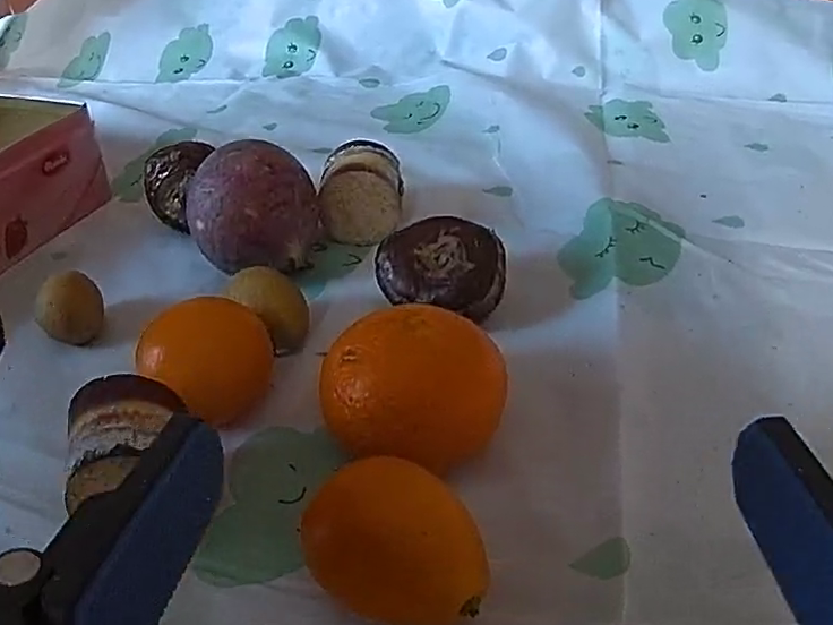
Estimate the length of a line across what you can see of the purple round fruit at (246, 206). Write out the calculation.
Physical size ≈ 4.6 cm
Edges: (185, 207), (317, 205)
Size in pixels = √((317 - 185)² + (207 - 205)²) = 132 px
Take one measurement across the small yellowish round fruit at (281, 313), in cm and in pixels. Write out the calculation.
Physical size ≈ 3.0 cm
Edges: (242, 270), (305, 340)
Size in pixels = √((305 - 242)² + (340 - 270)²) = 94 px
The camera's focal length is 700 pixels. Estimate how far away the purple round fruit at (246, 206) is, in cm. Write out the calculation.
Depth = focal length × physical size / size in pixels = 700 × 4.6 / 132 = 24.4 cm
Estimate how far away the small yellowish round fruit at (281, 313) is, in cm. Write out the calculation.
Depth = focal length × physical size / size in pixels = 700 × 3.0 / 94 = 22.3 cm
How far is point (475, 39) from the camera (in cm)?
46.1
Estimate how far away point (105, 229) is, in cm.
28.3
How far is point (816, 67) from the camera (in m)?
0.413
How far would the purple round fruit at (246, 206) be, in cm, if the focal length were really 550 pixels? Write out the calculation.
Depth = focal length × physical size / size in pixels = 550 × 4.6 / 132 = 19.2 cm
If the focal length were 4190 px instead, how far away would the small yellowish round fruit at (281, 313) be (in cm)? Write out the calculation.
Depth = focal length × physical size / size in pixels = 4190 × 3.0 / 94 = 133.7 cm
